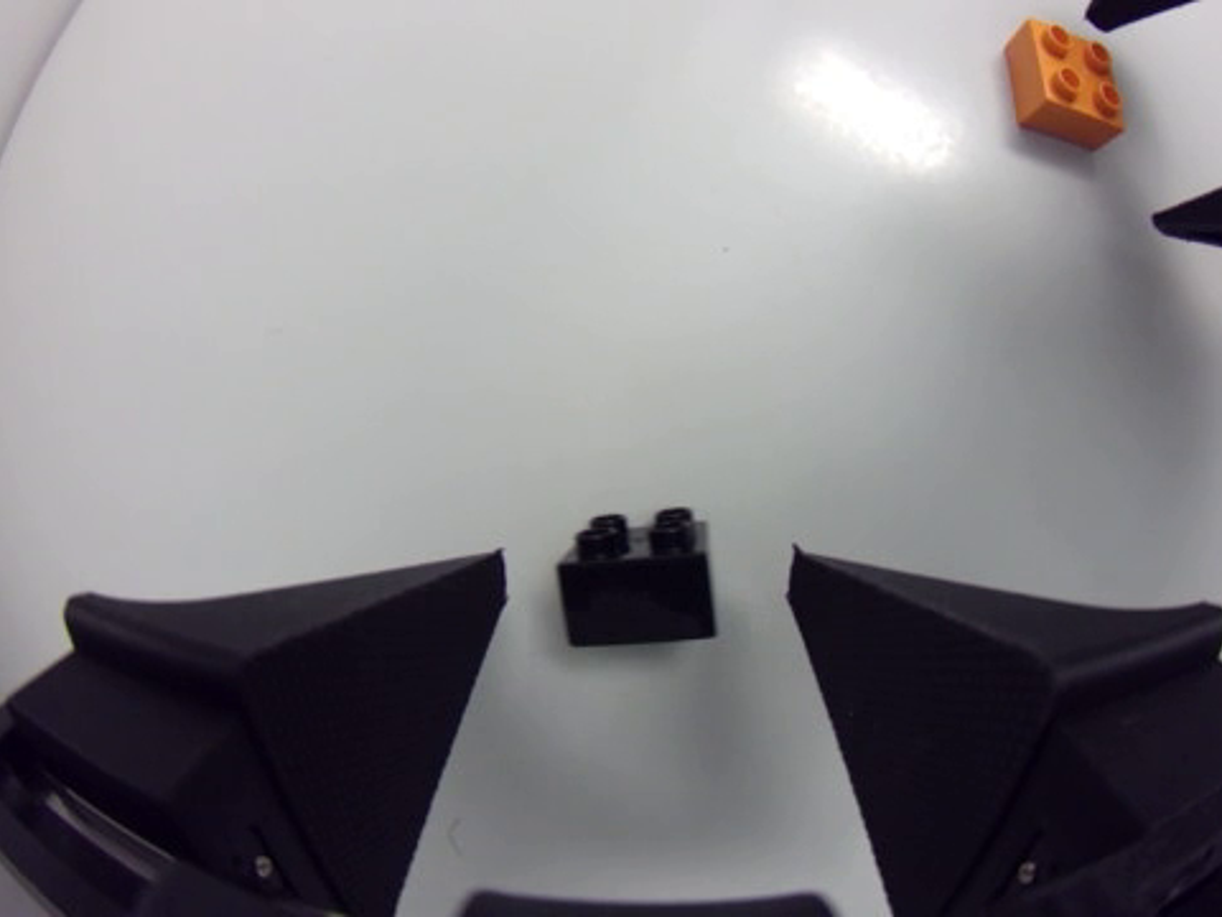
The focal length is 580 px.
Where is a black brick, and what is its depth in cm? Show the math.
Pixel: (637, 579)
Opposite edges: (561, 586), (708, 571)
Span in pixels = √((708 - 561)² + (586 - 571)²) = 148 px
Real span ≈ 3.2 cm
Depth = focal length · real span / span in pixels = 580 · 3.2 / 148 = 12.5 cm
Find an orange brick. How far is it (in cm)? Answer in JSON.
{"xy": [1070, 80], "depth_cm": 11.0}
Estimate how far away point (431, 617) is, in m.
0.087
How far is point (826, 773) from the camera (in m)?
0.141
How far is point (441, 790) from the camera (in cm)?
15.4
